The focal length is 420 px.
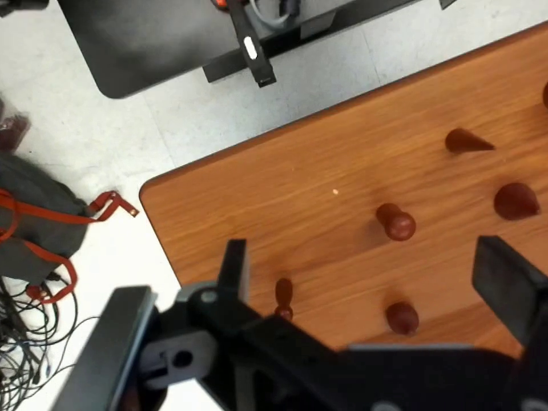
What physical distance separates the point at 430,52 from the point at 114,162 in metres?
0.911

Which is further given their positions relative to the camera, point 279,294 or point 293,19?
point 279,294

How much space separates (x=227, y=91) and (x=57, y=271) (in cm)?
76.6

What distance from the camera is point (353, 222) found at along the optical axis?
428 millimetres

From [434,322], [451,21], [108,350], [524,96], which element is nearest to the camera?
[108,350]

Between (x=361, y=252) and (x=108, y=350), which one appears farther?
(x=361, y=252)

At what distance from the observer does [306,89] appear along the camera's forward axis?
3.647ft

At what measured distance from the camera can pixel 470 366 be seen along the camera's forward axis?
8.7 cm

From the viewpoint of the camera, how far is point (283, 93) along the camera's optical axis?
44.20 inches

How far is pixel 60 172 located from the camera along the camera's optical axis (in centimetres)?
123.3

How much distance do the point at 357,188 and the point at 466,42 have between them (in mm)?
858

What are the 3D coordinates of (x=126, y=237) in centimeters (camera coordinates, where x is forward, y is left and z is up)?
(129.0, 44.5, -9.8)

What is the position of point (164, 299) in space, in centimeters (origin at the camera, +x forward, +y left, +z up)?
(134.3, 34.7, -29.8)

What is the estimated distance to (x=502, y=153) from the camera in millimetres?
397

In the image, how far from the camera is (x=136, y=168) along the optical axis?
3.970ft

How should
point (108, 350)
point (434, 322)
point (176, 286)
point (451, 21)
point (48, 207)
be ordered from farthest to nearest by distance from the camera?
point (176, 286) > point (48, 207) > point (451, 21) > point (434, 322) > point (108, 350)

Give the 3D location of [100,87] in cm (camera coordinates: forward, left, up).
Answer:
(43.4, 17.6, 12.0)

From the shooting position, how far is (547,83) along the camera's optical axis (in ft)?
1.245

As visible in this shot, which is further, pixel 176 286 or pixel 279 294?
pixel 176 286

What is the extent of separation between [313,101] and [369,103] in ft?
2.423

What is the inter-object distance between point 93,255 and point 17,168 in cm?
32.8

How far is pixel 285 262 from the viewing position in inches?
17.49

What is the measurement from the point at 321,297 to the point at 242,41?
0.271m
